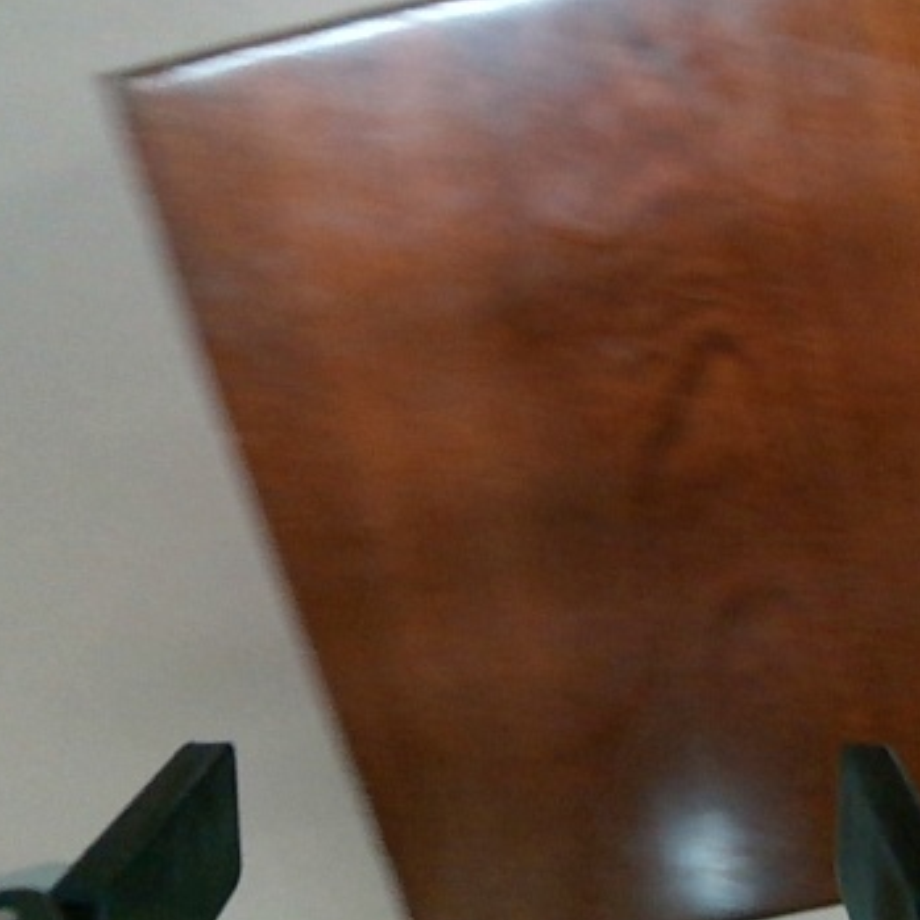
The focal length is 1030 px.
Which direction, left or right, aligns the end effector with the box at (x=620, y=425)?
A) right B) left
A
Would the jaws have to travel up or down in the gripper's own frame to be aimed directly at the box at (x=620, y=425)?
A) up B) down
A
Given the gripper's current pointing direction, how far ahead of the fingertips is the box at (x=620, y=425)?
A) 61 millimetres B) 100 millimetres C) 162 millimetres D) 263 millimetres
C
